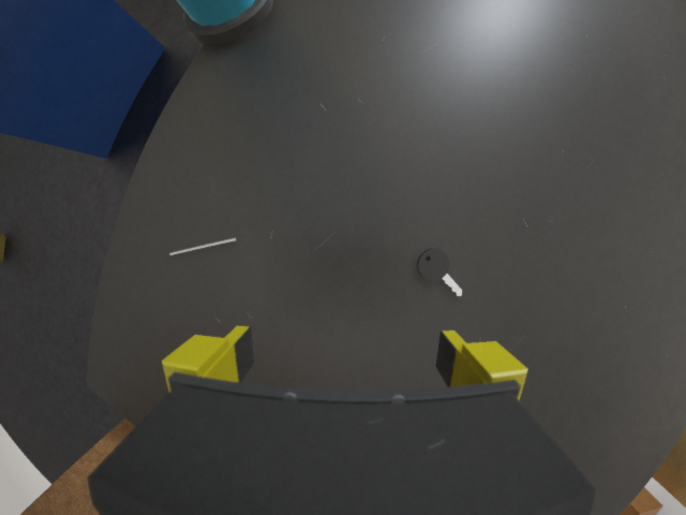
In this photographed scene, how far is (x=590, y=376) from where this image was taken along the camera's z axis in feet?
0.759

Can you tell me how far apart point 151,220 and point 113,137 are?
1.499 metres

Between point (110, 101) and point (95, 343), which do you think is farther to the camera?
point (110, 101)

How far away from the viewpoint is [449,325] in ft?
0.744

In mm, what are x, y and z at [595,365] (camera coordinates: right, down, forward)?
(290, 124, 230)

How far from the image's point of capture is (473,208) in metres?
0.218

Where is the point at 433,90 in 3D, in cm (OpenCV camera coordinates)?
(7.6, -14.0, 20.9)

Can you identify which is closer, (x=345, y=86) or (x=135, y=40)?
(x=345, y=86)

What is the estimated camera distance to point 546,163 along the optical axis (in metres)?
0.212

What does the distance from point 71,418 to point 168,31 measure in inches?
110.89

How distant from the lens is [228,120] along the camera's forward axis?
0.214 metres

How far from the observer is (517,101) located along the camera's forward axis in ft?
0.680

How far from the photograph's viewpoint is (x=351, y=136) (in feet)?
0.703

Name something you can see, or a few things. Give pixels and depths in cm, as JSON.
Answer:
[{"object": "key", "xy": [436, 268], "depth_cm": 21.9}]

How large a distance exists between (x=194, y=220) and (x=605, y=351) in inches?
17.74

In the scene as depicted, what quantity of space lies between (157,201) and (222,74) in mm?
128

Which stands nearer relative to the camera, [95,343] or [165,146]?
[165,146]

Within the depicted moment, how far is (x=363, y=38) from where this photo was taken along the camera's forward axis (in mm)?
205
